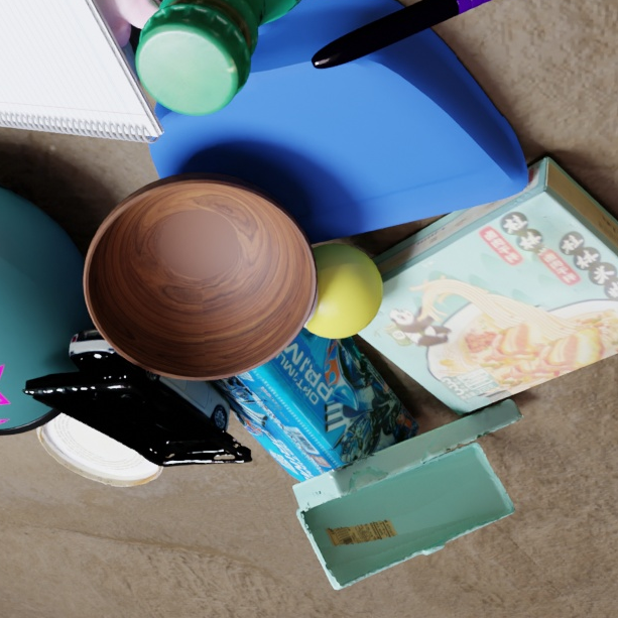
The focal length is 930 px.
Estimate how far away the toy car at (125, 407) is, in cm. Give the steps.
Endpoints: (70, 357), (251, 458)
Actual size ≈ 15.7 cm
Size in the image = √((251 - 70)² + (458 - 357)²) = 207 px
Depth = focal length × actual size / size in the image = 930 × 15.7 / 207 = 70.5 cm
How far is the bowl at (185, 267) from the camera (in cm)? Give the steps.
Endpoints: (83, 278), (317, 278)
Actual size ≈ 15.4 cm
Size in the image = 317 - 83 = 234 px
Depth = focal length × actual size / size in the image = 930 × 15.4 / 234 = 61.2 cm
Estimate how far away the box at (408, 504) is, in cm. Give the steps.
Endpoints: (297, 508), (521, 416)
Actual size ≈ 18.6 cm
Size in the image = √((521 - 297)² + (508 - 416)²) = 242 px
Depth = focal length × actual size / size in the image = 930 × 18.6 / 242 = 71.5 cm
